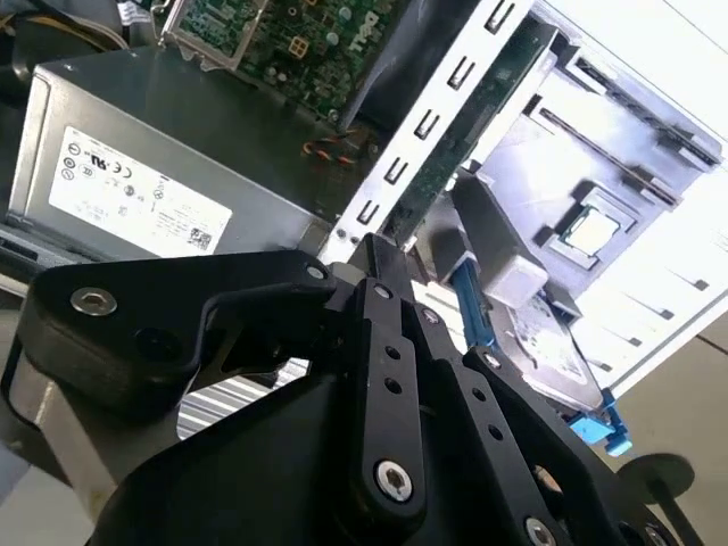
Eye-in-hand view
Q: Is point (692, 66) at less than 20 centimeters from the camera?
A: no
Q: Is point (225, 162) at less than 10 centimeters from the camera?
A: no
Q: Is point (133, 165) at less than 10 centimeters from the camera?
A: no
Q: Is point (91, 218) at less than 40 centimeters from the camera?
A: yes
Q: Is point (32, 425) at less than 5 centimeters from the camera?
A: no
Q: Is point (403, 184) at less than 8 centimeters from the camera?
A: no
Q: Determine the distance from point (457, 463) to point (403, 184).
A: ~13.2 centimeters
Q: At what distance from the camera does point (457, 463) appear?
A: ~7.8 centimeters
